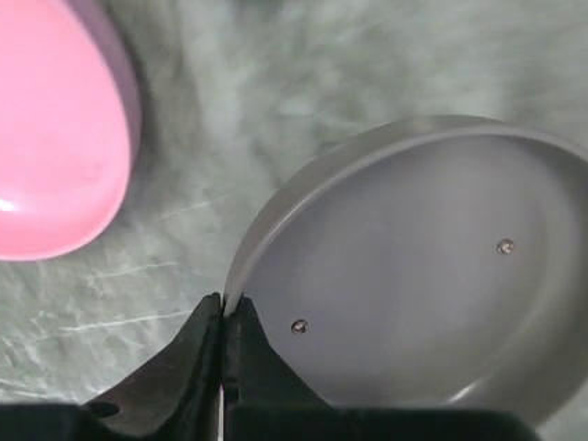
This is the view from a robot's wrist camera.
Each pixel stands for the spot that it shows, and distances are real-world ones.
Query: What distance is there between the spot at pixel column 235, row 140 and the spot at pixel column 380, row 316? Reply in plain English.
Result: It comes to 7.1 centimeters.
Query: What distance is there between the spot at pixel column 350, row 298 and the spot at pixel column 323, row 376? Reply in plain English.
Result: It comes to 2.9 centimeters.
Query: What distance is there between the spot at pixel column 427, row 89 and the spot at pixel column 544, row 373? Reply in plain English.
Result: It comes to 9.0 centimeters.
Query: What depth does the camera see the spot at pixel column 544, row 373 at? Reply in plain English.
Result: The camera is 16.4 centimeters from the spot at pixel column 544, row 373.
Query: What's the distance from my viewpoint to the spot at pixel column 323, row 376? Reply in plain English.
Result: Estimated at 16.6 centimeters.
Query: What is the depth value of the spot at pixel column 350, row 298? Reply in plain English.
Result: Approximately 15.4 centimeters.
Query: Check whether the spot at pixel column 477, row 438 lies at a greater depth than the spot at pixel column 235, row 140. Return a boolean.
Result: False
